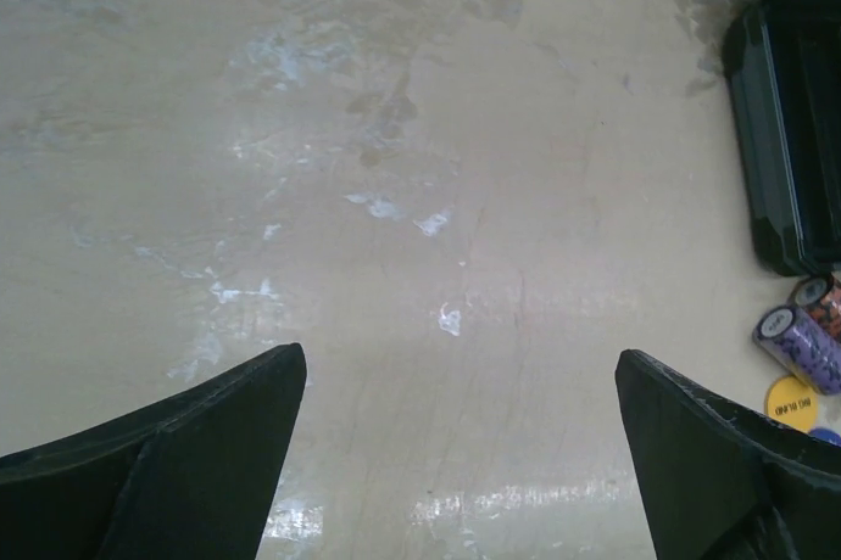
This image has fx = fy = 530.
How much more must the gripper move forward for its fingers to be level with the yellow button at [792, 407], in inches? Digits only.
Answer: 4.7
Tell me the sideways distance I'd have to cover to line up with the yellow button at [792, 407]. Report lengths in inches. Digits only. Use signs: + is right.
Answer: 10.1
